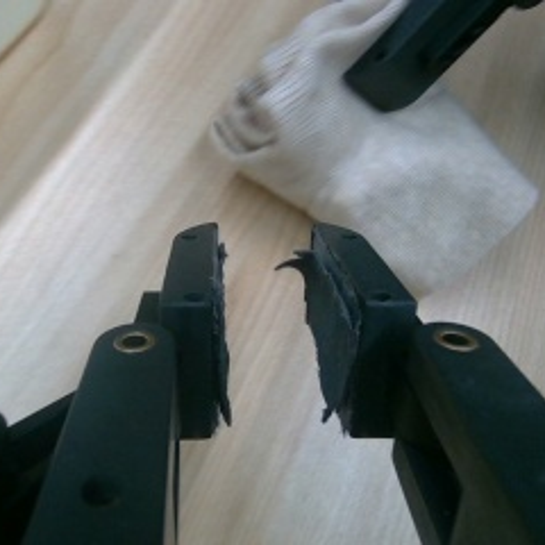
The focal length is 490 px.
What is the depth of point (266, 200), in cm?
17.6
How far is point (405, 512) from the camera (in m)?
0.14
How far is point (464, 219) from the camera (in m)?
0.15
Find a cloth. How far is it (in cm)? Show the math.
Location: (384, 171)
Edges: (281, 44), (489, 251)
Apparent span = sqrt((489 - 281)^2 + (251 - 44)^2) = 293 px
Real span ≈ 9.1 cm
Depth = focal length * real span / apparent span = 490 * 9.1 / 293 = 15.2 cm
